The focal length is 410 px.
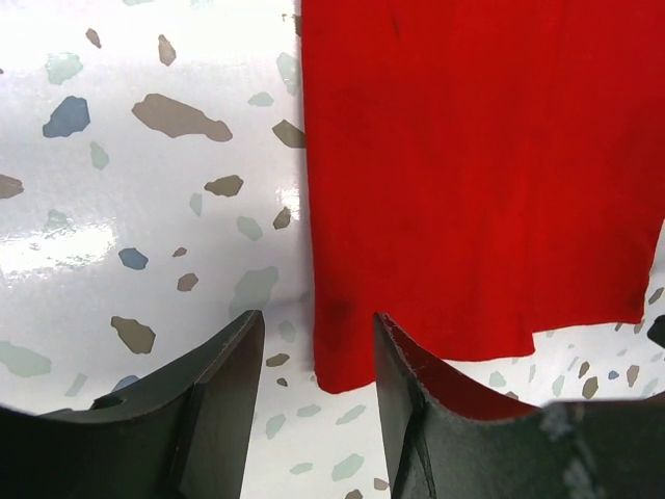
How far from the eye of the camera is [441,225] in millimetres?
180

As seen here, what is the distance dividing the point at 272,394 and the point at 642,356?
26.2cm

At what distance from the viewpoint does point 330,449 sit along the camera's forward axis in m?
0.208

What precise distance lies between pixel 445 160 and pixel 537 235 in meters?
0.071

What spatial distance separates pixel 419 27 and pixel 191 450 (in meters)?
0.151

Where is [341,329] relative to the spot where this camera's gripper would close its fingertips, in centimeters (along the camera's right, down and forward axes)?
(0.9, 0.9, 2.9)

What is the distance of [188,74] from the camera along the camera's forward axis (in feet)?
0.431

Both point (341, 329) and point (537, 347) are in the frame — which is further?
point (537, 347)

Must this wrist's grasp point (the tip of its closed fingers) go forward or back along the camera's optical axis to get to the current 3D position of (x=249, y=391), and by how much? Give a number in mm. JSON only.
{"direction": "back", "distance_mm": 28}

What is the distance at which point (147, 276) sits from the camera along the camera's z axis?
14.8 centimetres

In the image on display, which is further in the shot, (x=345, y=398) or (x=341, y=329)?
(x=345, y=398)

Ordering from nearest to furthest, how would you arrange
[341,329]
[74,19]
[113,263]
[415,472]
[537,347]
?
[415,472], [74,19], [113,263], [341,329], [537,347]

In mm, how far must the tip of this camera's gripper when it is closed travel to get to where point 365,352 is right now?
48

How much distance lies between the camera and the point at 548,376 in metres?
0.252

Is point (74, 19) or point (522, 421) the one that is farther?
point (74, 19)

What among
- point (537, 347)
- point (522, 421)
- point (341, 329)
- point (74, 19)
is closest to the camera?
point (522, 421)

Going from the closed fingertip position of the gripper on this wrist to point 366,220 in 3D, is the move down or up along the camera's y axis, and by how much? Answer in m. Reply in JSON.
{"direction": "up", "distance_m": 0.038}

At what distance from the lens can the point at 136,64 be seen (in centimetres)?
12.5

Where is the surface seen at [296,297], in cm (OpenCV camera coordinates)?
(-1.8, 1.9, 17.2)

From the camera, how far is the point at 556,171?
19.3cm

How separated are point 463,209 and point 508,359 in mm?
105

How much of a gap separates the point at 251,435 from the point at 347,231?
0.347 feet

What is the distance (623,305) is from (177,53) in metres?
0.270

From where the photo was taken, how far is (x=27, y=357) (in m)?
0.143

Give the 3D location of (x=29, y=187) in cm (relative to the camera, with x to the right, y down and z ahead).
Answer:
(-9.8, -2.1, 12.7)

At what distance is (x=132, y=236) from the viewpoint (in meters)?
0.142

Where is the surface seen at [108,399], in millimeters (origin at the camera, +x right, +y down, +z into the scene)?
(-42, 26, 72)
